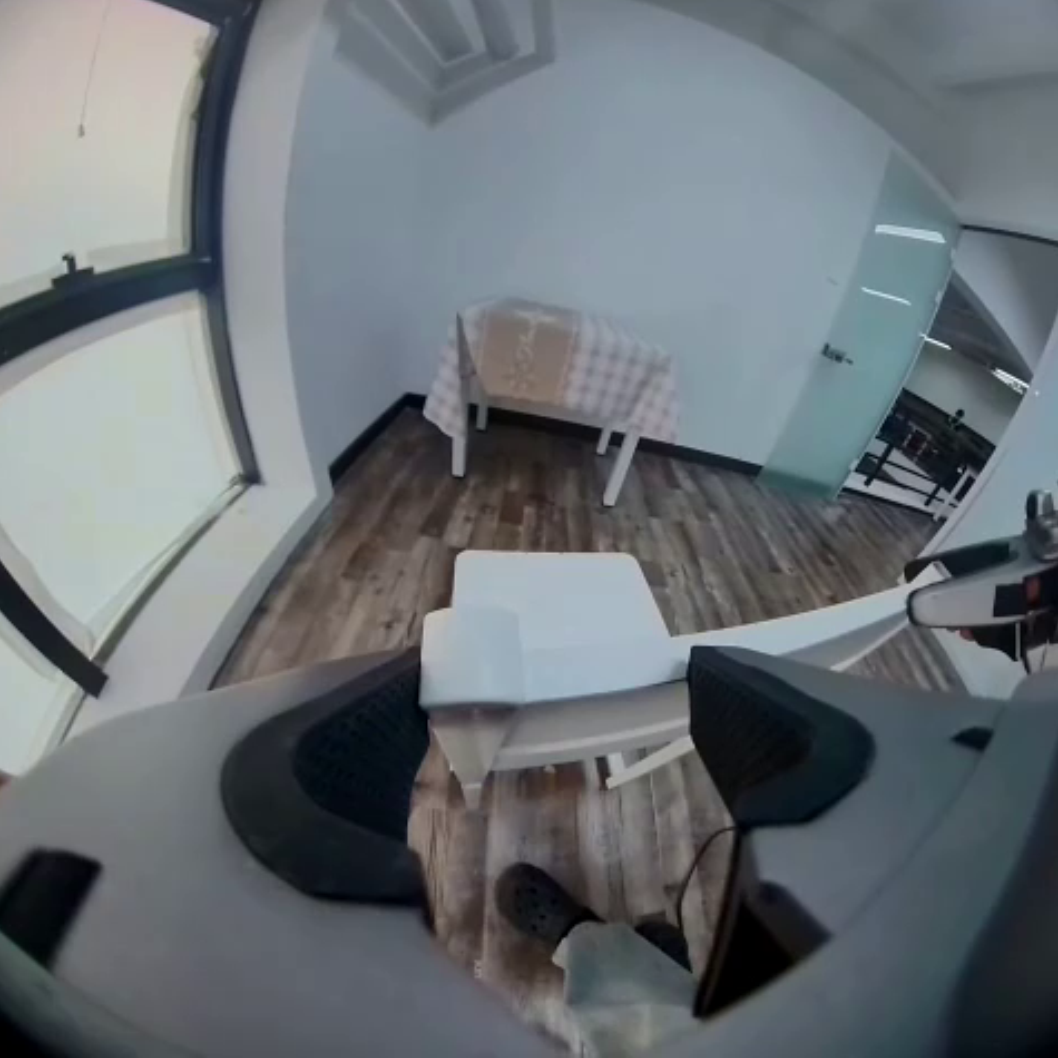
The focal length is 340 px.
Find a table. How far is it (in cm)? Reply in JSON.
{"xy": [551, 353], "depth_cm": 114.4}
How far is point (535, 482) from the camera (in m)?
1.614
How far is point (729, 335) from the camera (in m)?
1.719
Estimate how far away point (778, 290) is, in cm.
156.0
